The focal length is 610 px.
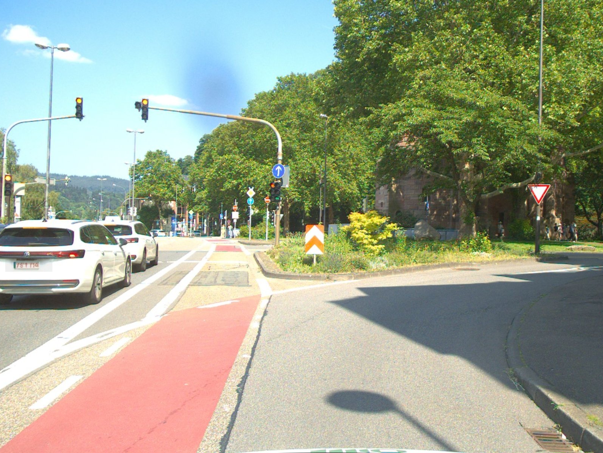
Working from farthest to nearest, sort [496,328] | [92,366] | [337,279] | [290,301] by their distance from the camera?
1. [337,279]
2. [290,301]
3. [496,328]
4. [92,366]

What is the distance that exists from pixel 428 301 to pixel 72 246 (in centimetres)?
651

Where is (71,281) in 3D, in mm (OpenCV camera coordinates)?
(-3862, 882, 10380)

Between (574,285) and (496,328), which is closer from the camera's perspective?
(496,328)

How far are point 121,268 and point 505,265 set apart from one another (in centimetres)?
1230

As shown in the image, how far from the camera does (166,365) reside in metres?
6.64

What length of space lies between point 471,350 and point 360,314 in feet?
9.29

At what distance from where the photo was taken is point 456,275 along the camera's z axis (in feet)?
55.5

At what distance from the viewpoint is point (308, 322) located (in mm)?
9381

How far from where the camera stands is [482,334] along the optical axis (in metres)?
8.36

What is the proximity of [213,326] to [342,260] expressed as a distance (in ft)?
26.8

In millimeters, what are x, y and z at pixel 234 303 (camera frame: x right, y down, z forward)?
(-1247, 1375, 11485)

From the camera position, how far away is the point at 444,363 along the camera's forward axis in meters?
6.79

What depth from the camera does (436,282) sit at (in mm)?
15029

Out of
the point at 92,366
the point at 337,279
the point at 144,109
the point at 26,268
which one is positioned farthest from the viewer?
the point at 144,109

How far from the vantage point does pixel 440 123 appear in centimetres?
1994

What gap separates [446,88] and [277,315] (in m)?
13.7

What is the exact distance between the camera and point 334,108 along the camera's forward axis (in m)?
39.7

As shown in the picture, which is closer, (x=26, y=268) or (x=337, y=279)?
(x=26, y=268)

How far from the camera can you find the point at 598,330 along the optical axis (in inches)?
317

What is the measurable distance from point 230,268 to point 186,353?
1269 centimetres

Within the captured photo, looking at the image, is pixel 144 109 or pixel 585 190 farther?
pixel 585 190

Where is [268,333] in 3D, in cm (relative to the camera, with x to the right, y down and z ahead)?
(-46, 142, 849)
